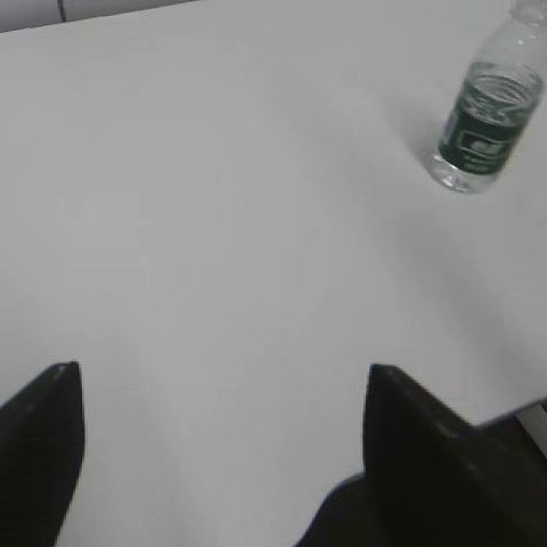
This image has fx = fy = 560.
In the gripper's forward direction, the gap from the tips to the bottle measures 36.4 cm.
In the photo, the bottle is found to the right of the gripper.
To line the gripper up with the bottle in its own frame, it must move 2.0 cm up.
